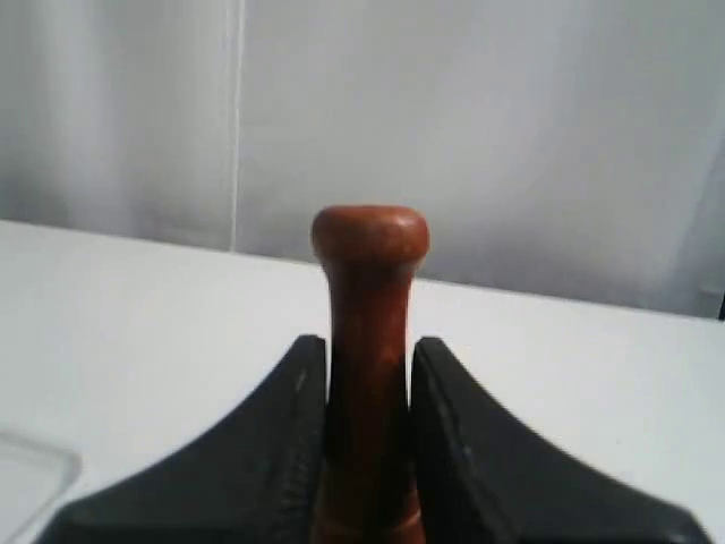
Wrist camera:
Q1. Which one's nearer, the pestle near (367, 295) or pixel (225, 453)? Use a full sentence.
A1. The pestle near (367, 295) and pixel (225, 453) differ in depth, and the closer of them is pixel (225, 453).

Q2. Which is nearer to the camera, would you say: pixel (699, 331) or pixel (509, 203)? Use a full sentence.
A2. In this photo, of pixel (699, 331) and pixel (509, 203), the one closer to the camera is pixel (699, 331).

Q3. Distance of pixel (267, 192) from camera < 12 in? Yes or no?
A3. no

Q4. Is pixel (66, 400) nearer the camera than pixel (378, 247) is? Yes or no?
A4. no

Q5. what depth is pixel (508, 188) at
In inches, please. Use a full sentence.
A5. In camera coordinates, pixel (508, 188) has a depth of 26.2 in.

Q6. Report the point-to-point distance between pixel (699, 331) and the pestle near (367, 295). In inches, please. Use a full sentence.
A6. In the real scene, pixel (699, 331) and the pestle near (367, 295) are separated by 23.1 in, point to point.

